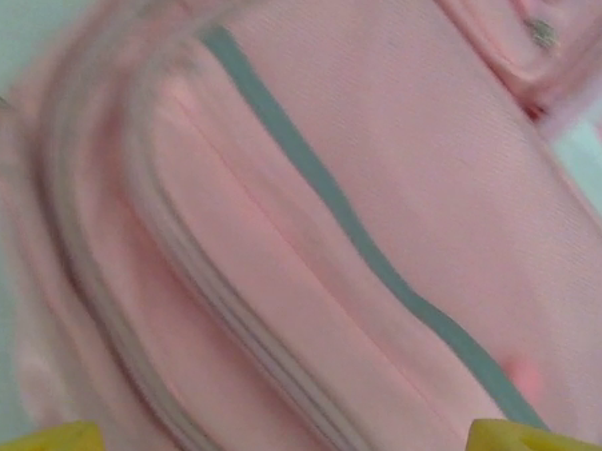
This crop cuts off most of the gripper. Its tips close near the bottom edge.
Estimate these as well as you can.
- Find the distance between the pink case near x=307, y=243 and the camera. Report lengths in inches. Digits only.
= 7.2
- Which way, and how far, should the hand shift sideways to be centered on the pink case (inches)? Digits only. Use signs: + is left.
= -0.3
